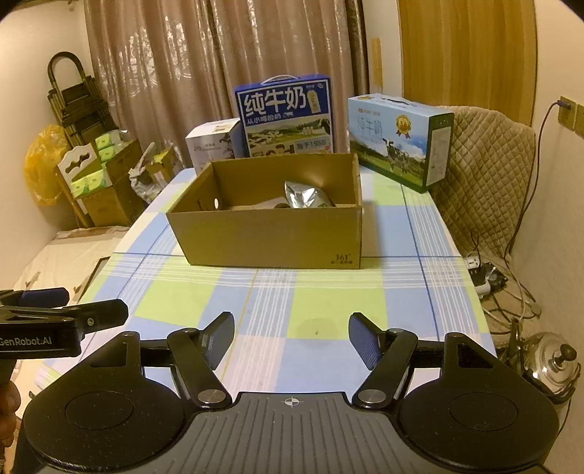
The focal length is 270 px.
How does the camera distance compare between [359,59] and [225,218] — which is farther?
[359,59]

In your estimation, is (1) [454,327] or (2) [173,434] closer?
(2) [173,434]

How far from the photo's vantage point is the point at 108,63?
1.306 m

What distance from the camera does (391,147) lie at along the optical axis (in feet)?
2.086

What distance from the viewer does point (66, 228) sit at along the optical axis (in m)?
1.366

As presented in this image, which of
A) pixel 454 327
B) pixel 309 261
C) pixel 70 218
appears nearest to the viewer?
pixel 454 327

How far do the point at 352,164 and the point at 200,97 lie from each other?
4.750ft

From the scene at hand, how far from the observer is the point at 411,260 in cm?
46.5

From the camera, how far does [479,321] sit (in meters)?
0.341

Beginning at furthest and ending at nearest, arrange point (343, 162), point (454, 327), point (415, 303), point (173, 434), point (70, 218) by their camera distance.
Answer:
1. point (70, 218)
2. point (343, 162)
3. point (415, 303)
4. point (454, 327)
5. point (173, 434)

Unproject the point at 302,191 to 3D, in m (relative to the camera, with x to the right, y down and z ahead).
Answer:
(0.021, -0.118, 0.520)

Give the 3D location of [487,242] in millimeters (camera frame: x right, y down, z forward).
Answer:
(723, -37, 823)

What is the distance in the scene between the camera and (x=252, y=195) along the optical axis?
0.645m

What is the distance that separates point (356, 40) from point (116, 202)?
1543 millimetres

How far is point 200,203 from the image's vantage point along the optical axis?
55.8cm

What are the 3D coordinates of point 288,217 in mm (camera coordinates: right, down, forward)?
(-4, -52, 412)

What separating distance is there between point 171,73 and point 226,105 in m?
0.482

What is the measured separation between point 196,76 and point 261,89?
1.258 m

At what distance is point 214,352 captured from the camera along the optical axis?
9.8 cm

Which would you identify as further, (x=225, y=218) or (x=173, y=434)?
(x=225, y=218)

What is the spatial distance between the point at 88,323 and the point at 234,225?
1.061 ft

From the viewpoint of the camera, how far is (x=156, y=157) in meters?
1.242

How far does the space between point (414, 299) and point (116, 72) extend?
2241mm
